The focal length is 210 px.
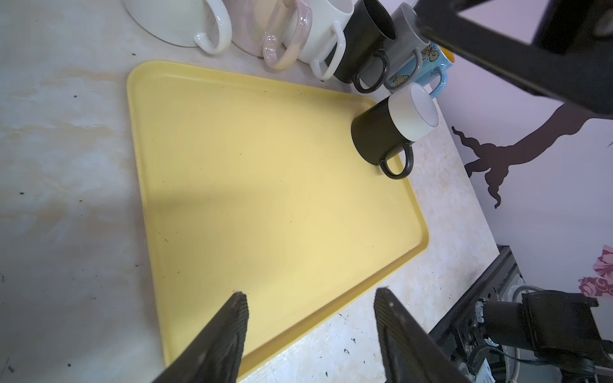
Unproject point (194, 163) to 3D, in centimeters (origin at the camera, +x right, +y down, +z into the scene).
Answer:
(-11.0, -1.7, 20.3)

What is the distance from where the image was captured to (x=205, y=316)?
0.17m

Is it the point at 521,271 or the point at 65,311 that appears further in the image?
the point at 521,271

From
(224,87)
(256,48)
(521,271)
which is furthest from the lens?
(521,271)

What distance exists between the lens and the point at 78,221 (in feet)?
0.50

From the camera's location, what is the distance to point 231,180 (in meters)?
0.22

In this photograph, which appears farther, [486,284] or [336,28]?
[486,284]

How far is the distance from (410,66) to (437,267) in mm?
365

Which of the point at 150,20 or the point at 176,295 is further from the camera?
the point at 150,20

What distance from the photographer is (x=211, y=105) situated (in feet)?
0.76

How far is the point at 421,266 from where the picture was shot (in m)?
0.35

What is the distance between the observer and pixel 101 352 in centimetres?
13.9

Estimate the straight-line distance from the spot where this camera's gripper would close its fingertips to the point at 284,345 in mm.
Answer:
130

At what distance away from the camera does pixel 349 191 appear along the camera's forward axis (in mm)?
310

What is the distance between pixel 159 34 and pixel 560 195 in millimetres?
834

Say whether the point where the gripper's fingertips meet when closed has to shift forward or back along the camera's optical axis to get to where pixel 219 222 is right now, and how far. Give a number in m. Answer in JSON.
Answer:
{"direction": "forward", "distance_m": 0.106}

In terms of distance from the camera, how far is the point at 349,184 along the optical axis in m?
0.31

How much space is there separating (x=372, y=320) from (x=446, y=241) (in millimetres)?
254

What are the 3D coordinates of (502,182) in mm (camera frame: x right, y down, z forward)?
(538, 0, 599)

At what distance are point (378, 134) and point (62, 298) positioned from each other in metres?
0.35

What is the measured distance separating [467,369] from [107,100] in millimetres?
551

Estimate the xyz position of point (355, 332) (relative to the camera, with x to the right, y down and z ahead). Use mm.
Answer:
(52, 162, 248)

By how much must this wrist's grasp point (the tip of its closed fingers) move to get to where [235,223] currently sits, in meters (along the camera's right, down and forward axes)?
(-0.072, -0.014, 0.114)

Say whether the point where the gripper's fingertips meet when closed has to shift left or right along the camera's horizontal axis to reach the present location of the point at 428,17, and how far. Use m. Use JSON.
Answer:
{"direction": "right", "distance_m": 0.055}

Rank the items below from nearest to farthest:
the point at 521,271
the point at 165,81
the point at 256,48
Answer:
the point at 165,81 < the point at 256,48 < the point at 521,271

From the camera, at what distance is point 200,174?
20.4 centimetres
